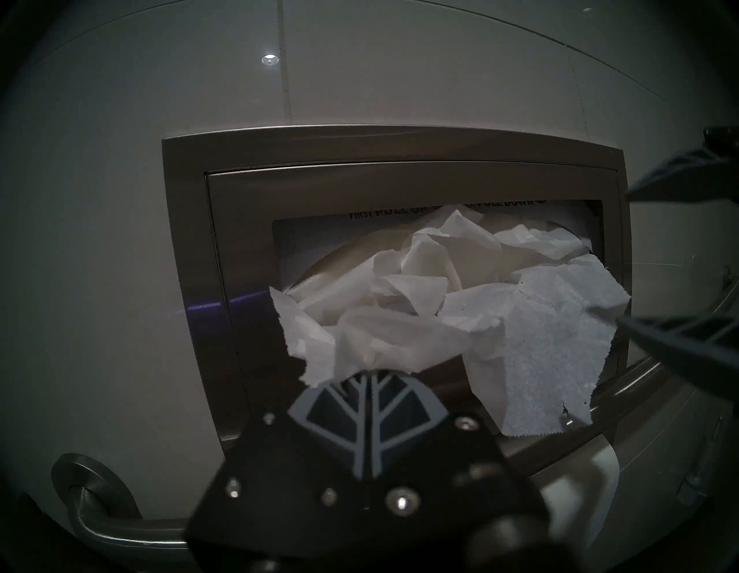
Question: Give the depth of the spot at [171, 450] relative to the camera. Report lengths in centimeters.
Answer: approx. 17.4 cm

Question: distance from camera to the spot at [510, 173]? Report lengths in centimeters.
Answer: approx. 21.9 cm

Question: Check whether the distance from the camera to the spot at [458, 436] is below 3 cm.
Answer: nope

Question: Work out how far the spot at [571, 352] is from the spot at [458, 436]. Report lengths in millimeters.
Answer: approx. 131 mm

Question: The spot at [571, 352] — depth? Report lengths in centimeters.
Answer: approx. 15.4 cm

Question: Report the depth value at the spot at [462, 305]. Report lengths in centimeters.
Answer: approx. 17.5 cm

